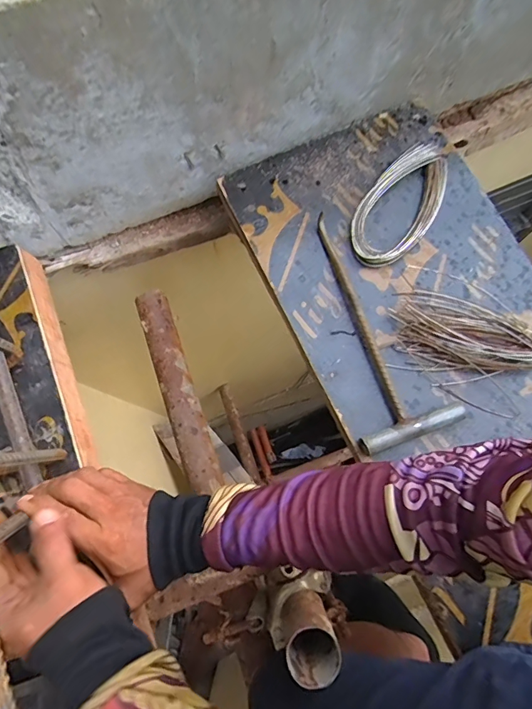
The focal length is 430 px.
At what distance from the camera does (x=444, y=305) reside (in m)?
0.482

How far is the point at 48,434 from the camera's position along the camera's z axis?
0.471 m

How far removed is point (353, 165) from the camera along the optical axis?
0.561 metres

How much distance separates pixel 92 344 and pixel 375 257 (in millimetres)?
1025

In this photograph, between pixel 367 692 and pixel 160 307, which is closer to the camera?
pixel 367 692

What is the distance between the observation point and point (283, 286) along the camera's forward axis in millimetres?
512

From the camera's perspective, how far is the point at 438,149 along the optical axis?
551 millimetres

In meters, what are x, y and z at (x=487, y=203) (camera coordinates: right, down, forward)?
(0.281, -0.192, 0.542)

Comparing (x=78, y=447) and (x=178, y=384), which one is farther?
(x=178, y=384)

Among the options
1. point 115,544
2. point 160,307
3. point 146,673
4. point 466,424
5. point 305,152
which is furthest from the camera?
point 160,307

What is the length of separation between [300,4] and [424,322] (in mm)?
343

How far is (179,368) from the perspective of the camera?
0.598 metres

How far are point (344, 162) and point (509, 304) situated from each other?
0.273 meters

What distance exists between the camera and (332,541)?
33.6cm

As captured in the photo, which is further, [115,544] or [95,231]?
[95,231]

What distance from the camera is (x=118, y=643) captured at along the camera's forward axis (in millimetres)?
303

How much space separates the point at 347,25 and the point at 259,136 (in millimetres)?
150

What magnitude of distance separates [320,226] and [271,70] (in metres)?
0.175

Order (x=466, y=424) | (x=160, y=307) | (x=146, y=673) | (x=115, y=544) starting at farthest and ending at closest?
1. (x=160, y=307)
2. (x=466, y=424)
3. (x=115, y=544)
4. (x=146, y=673)

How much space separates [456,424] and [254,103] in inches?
17.04

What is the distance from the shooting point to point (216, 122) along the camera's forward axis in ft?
1.639

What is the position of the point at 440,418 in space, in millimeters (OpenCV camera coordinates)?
(185, 68, 454)

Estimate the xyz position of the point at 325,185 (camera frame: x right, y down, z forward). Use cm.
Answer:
(7.7, -21.9, 55.3)
